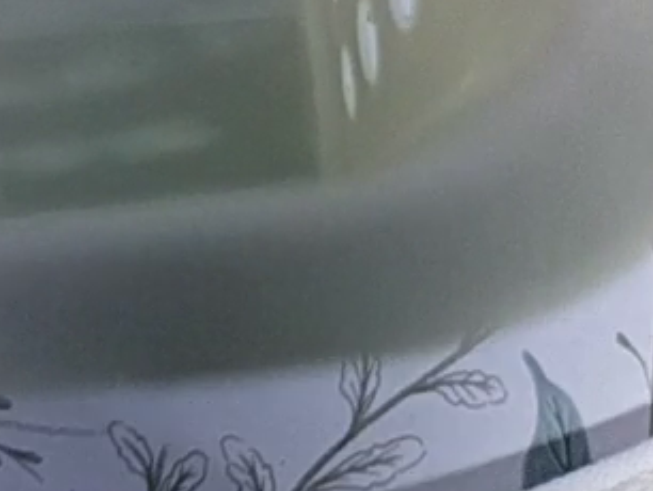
**How distant is point (x=274, y=344) from point (x=427, y=109)?
A: 0.021 m B: 0.155 m C: 0.041 m D: 0.080 m**
C: 0.041 m

**How far into the scene is point (x=274, y=344), counting from the camera?
A: 1.087 m B: 0.105 m C: 0.498 m D: 0.228 m**
B: 0.105 m

**Camera distance of point (x=190, y=280)?
A: 0.343 m B: 0.189 m C: 0.104 m**
C: 0.104 m

